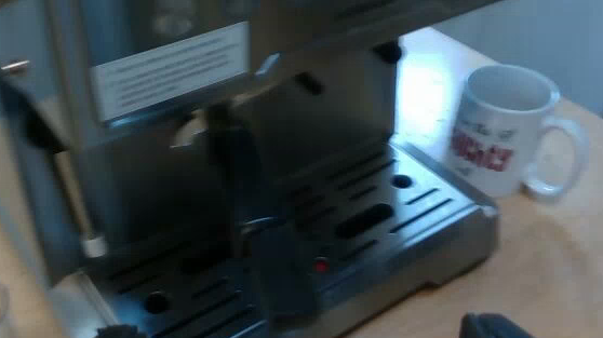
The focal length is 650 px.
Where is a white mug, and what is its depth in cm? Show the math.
Location: (505, 117)
Edges: (456, 120), (587, 151)
Size in the image = √((587 − 456)² + (151 − 120)²) = 135 px
Physical size ≈ 11.0 cm
Distance from the camera = focal length × physical size / size in the image = 650 × 11.0 / 135 = 53.0 cm
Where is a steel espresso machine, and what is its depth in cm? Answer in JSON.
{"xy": [195, 174], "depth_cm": 45.8}
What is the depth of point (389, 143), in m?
0.569
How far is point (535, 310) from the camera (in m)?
0.504
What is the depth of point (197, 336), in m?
0.409
